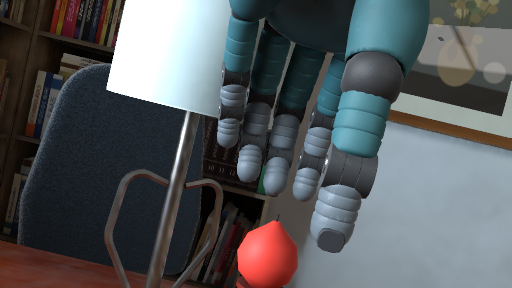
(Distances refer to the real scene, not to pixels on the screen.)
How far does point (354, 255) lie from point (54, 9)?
1.504 m

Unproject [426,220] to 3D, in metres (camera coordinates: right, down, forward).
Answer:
(0.704, 0.316, 1.977)

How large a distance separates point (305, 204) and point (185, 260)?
30.51 inches

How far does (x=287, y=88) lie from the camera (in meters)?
0.266

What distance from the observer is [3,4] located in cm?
148.3

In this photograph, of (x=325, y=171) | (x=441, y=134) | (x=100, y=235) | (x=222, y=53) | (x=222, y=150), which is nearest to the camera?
(x=325, y=171)

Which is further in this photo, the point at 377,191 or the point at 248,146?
the point at 377,191

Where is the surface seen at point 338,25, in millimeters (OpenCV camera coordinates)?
(38, -55, 222)

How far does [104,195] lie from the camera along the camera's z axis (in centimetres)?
120.3

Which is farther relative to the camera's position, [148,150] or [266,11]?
[148,150]

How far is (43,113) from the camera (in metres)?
1.690

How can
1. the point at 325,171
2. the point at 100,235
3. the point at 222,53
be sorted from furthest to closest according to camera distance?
the point at 100,235 > the point at 222,53 > the point at 325,171

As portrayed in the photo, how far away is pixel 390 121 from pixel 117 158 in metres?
1.153

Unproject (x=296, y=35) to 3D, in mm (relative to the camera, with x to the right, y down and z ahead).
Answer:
(20, -53, 236)

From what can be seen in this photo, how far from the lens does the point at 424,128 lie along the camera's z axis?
192.7 cm

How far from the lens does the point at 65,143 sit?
114.7 cm

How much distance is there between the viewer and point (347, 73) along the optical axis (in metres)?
0.173

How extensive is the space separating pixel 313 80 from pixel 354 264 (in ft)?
6.090

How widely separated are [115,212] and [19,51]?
151.2 cm

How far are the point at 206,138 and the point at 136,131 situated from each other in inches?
17.88

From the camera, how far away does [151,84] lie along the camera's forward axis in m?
0.310

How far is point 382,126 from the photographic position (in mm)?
170

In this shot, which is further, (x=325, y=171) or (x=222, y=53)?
(x=222, y=53)
